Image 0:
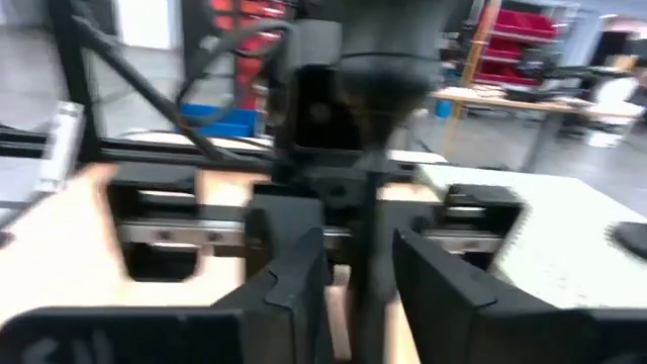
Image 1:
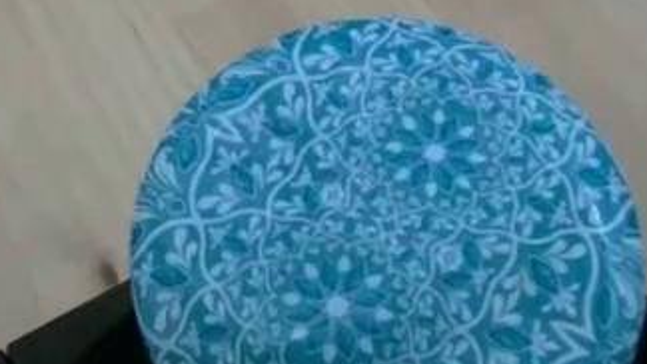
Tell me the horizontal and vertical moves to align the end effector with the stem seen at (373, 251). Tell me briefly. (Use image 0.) Move the gripper 6 mm to the right and 6 mm down.
